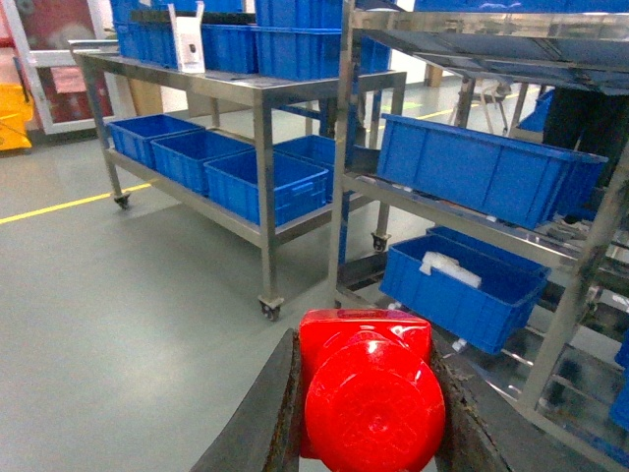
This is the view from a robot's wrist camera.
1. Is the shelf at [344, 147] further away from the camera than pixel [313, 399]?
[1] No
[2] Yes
[2]
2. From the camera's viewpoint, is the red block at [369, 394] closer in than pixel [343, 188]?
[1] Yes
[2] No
[1]
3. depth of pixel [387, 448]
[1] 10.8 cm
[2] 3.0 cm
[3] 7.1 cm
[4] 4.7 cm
[3]
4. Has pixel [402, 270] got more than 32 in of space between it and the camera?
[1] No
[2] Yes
[2]
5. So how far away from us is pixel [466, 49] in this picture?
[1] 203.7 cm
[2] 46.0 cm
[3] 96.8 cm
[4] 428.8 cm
[3]
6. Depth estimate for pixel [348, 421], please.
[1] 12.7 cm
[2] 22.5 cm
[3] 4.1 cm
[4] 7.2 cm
[4]
